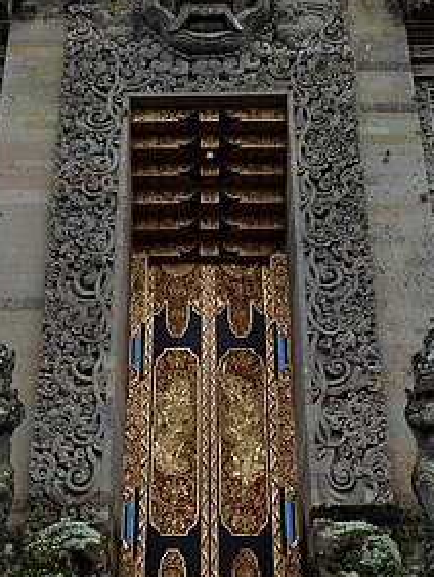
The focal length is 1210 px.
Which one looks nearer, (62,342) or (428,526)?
(428,526)

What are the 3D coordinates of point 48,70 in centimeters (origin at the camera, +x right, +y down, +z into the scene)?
(-165, -213, 1171)

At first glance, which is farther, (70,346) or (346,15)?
(346,15)

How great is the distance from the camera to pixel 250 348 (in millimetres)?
11260

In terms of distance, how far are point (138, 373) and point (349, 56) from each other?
3.67 meters

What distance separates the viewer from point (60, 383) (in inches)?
388

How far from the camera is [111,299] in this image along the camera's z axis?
10282 mm

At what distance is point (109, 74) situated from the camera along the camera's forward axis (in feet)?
37.8

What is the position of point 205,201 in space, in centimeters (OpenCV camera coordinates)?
(-11, -84, 1164)

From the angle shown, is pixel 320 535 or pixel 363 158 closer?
pixel 320 535

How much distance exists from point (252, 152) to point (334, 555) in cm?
415

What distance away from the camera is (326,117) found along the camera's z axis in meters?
11.3

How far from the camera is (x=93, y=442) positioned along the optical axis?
959 cm

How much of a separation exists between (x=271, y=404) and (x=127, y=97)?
3147mm

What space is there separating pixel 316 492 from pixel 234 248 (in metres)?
3.11

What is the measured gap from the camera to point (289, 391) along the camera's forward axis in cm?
1090

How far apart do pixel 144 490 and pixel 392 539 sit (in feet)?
7.86

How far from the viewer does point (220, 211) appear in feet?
38.4

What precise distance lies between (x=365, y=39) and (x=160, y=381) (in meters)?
3.92

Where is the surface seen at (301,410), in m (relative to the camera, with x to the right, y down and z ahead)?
(0.69, 0.98, 9.96)

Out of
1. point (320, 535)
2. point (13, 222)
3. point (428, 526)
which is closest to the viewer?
point (428, 526)

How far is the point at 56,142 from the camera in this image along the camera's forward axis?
11.2 metres

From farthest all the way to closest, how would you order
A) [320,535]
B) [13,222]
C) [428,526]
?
1. [13,222]
2. [320,535]
3. [428,526]
